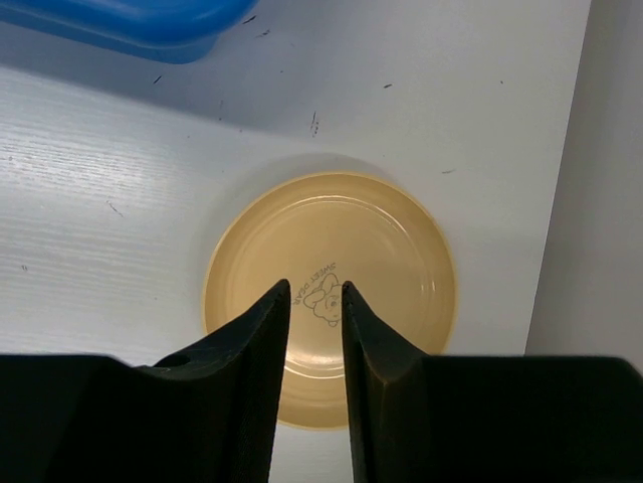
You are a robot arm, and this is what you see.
TCP to the round yellow-tan plate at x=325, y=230 along tool axis: 4.8 in
